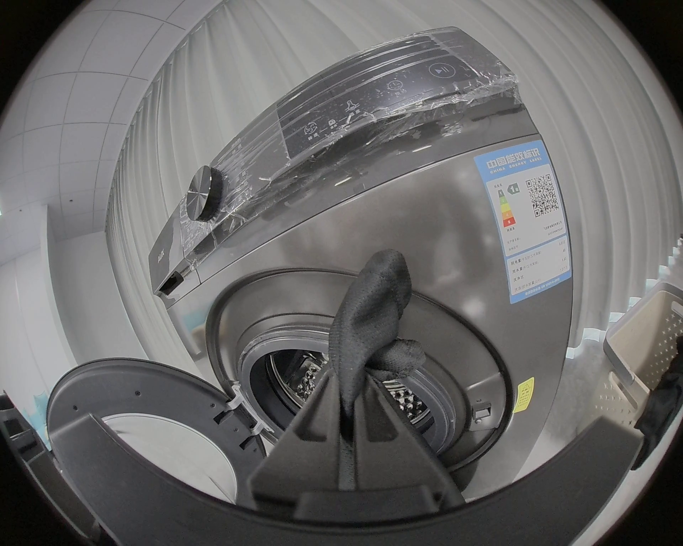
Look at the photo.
> depth from camera for the spot at pixel <228, 189>
I need it in cm.
I'd estimate 15.6 cm.
> Could you estimate how far the spot at pixel <308, 217> is from the camera, in cm?
Its depth is about 14.2 cm.
> Determine the distance from the spot at pixel <310, 121> to the spot at pixel <260, 145>. I need it in cm.
The distance is about 5.3 cm.
> Give me the depth of the spot at pixel <260, 145>. I need it in cm.
13.9 cm.
